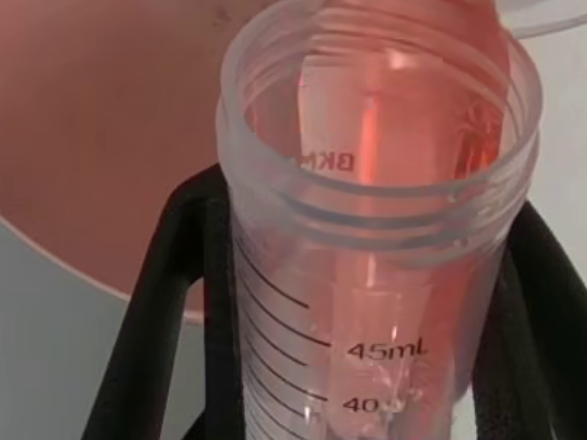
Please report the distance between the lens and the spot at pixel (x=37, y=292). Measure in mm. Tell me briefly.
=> From the lens, the spot at pixel (x=37, y=292) is about 525 millimetres away.
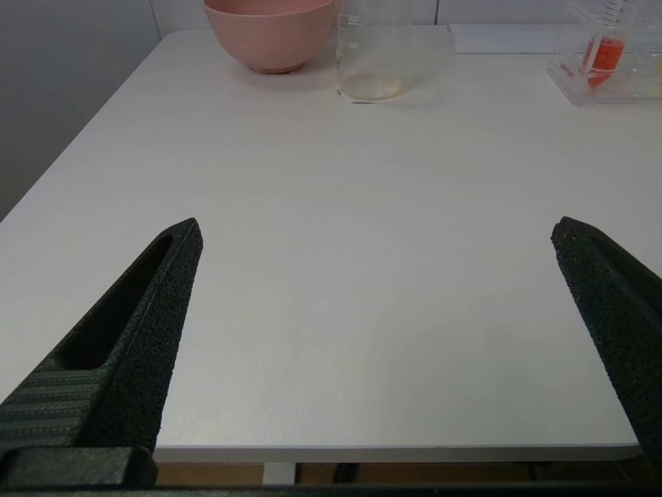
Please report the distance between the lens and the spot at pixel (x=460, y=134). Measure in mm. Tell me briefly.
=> From the lens, the spot at pixel (x=460, y=134) is about 403 millimetres away.
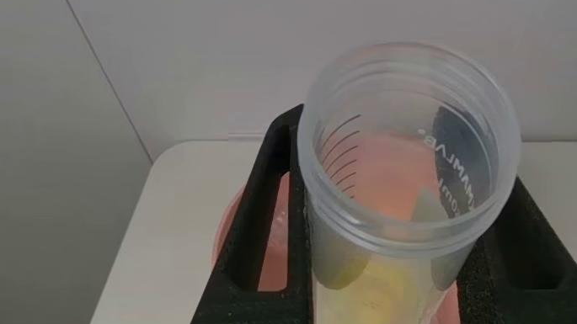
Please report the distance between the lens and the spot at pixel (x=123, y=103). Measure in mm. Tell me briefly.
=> From the lens, the spot at pixel (x=123, y=103) is about 425 millimetres away.
